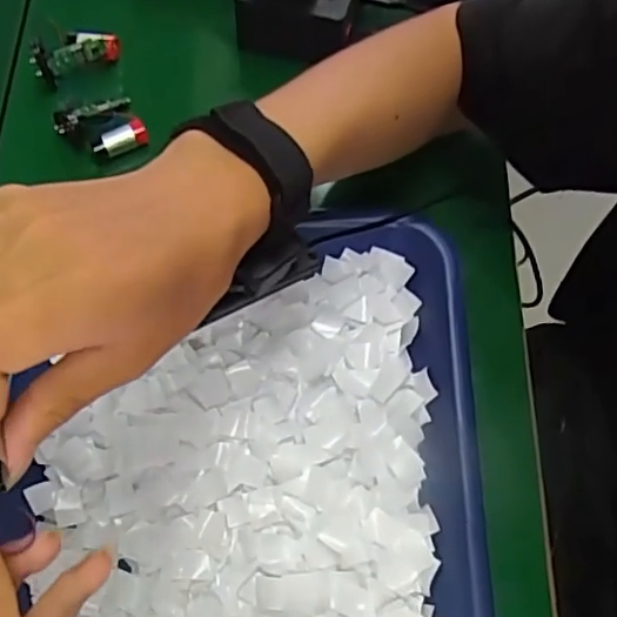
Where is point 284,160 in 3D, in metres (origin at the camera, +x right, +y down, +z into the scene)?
(-0.010, -0.058, 0.267)

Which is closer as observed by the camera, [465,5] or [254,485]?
[254,485]

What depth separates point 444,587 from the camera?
31.9cm

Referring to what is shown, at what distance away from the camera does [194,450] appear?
0.345m

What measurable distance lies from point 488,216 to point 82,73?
297 mm

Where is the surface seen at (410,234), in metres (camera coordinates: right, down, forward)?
(0.056, -0.041, 0.392)

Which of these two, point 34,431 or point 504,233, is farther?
point 504,233

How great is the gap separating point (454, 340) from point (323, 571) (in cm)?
13.5

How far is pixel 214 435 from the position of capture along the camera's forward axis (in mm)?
348

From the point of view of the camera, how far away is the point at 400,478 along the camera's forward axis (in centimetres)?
34.4

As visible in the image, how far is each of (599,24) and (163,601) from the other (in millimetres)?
328

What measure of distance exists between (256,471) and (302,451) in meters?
0.027

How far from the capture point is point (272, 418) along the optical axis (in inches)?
14.01

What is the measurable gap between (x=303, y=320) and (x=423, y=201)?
96 millimetres

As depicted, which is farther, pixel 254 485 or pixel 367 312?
pixel 367 312

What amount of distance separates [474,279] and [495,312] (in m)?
0.025

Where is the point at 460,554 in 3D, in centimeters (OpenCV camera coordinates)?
(7.0, 11.7, 31.9)

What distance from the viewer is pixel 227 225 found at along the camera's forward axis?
0.242 m

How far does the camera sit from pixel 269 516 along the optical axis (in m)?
0.337

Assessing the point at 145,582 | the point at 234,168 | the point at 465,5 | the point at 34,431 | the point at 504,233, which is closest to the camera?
the point at 34,431

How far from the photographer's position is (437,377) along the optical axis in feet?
1.184

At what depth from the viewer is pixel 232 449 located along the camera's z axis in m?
0.347

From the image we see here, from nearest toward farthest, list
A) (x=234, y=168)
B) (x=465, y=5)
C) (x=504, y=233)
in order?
(x=234, y=168) < (x=465, y=5) < (x=504, y=233)
